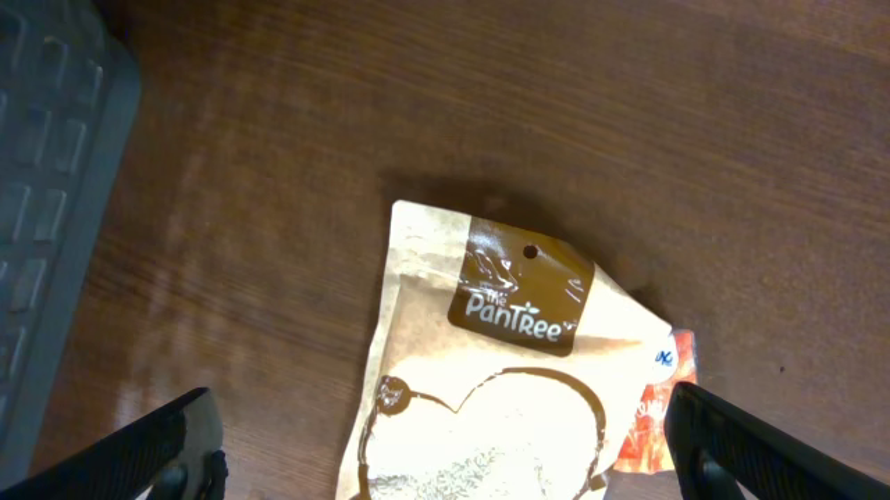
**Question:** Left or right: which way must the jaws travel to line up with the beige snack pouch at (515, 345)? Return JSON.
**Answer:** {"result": "right"}

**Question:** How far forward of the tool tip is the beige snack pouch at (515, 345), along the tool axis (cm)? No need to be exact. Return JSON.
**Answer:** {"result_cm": 13}

